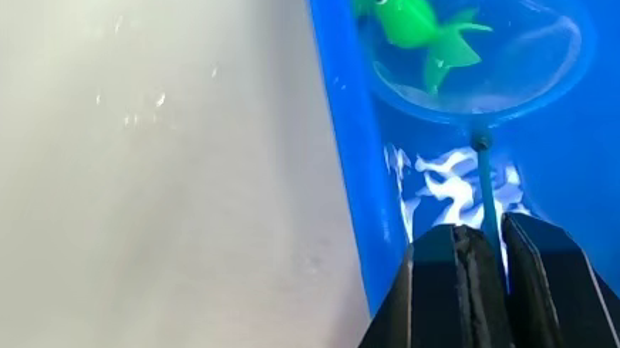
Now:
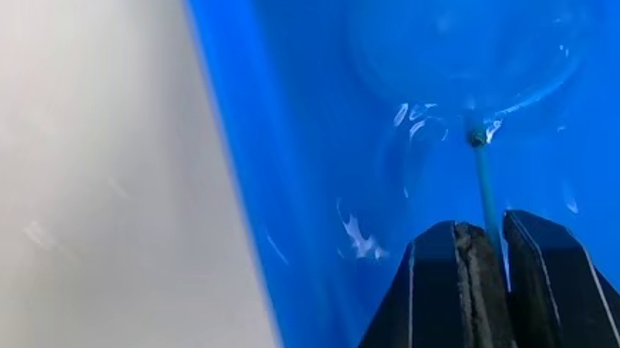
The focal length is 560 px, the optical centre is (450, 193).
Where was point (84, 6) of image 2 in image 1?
out of view
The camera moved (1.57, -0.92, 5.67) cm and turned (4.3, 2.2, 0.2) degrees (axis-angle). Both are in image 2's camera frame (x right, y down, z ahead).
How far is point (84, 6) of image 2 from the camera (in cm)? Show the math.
In image 1: out of view, so can't triangulate
Depth ≈ 16.3 cm
